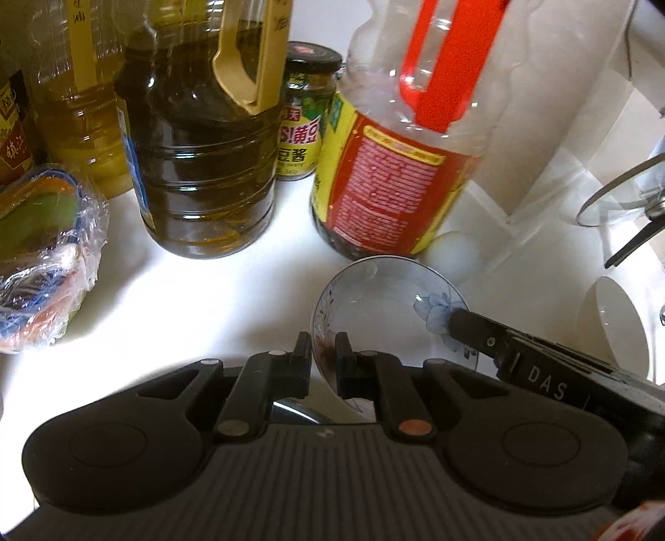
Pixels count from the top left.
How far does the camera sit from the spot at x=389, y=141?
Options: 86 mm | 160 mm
160 mm
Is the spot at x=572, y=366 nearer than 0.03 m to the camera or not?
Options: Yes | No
No
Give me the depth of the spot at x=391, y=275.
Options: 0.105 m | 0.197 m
0.197 m
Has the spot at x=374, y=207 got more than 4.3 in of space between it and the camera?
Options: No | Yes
Yes
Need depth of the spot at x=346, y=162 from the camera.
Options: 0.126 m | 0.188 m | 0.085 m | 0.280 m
0.188 m
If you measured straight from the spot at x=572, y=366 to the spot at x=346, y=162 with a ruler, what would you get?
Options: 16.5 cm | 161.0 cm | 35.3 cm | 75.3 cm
16.5 cm
